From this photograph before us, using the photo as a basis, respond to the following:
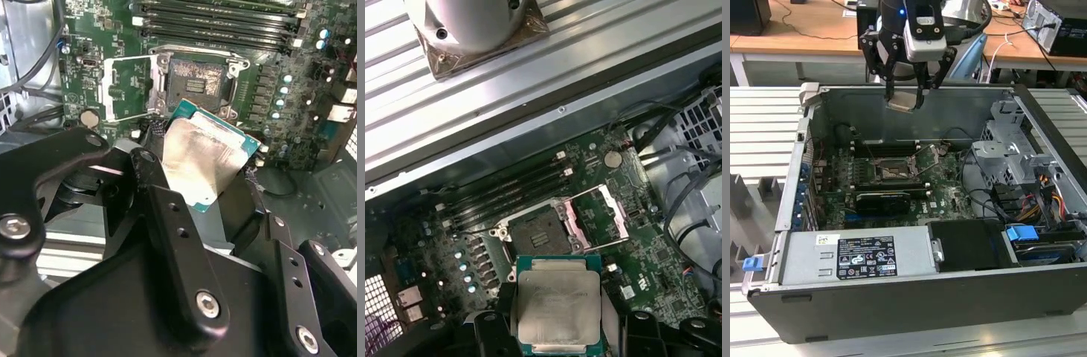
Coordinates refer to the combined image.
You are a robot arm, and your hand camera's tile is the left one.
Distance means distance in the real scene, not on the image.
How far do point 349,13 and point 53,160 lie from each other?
30.6 cm

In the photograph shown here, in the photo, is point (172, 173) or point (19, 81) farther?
point (19, 81)

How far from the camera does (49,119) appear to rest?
1.141 feet

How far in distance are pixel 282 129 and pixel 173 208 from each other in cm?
28.6

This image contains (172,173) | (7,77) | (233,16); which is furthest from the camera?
(233,16)

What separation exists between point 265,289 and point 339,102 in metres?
0.27

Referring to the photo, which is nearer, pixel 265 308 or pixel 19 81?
pixel 265 308

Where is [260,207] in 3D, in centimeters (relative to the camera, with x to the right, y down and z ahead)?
(3.5, 1.2, 12.7)

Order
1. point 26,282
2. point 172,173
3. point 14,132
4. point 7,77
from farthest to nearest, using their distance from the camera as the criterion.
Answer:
1. point 14,132
2. point 7,77
3. point 172,173
4. point 26,282

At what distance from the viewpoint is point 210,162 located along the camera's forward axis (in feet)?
0.47

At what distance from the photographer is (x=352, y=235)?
0.25 m

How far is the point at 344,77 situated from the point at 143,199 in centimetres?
28.5

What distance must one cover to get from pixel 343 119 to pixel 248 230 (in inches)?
9.39

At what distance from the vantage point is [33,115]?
343 mm

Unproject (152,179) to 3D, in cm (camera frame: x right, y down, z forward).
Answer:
(-0.9, 0.0, 10.1)

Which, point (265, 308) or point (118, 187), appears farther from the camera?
point (118, 187)

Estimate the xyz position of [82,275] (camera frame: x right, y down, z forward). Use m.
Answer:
(-0.021, 0.021, 0.064)

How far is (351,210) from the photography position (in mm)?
259

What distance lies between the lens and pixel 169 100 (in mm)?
317

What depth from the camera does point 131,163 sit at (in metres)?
0.11

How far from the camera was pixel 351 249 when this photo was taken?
24.1 cm

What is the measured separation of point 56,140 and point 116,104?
0.800 feet

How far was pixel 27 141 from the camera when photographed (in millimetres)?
349
